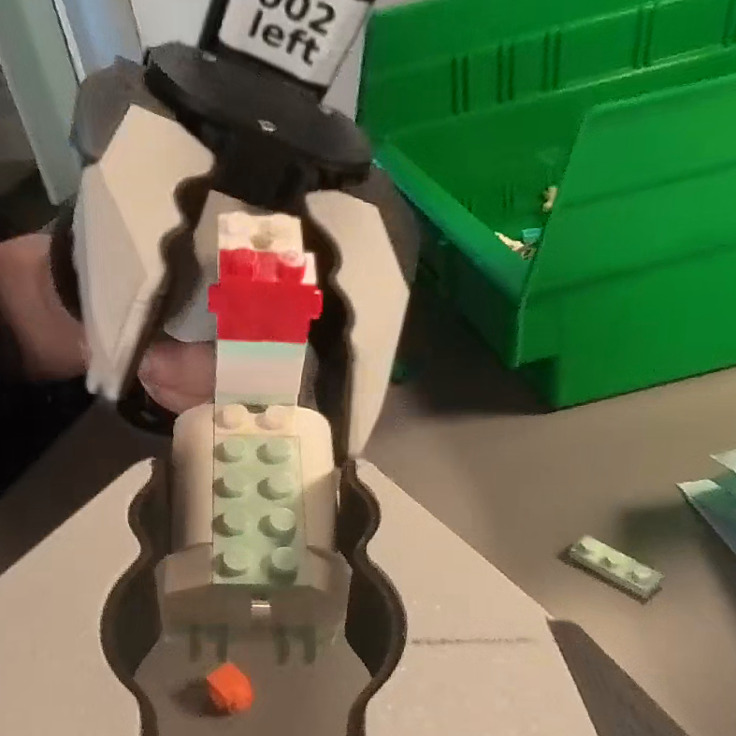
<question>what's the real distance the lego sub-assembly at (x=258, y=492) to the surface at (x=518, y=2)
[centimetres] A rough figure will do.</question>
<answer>Roughly 35 cm.</answer>
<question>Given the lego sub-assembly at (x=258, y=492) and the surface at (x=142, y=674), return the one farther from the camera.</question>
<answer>The surface at (x=142, y=674), it's more distant.</answer>
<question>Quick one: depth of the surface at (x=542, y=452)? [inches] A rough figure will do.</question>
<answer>Depth: 11 in.</answer>
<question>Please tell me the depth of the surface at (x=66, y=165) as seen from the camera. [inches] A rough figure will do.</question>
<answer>That's 127 in.</answer>
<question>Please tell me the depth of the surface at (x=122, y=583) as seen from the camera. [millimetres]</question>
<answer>Around 93 mm.</answer>
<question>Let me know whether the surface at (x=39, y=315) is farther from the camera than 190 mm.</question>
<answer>yes</answer>
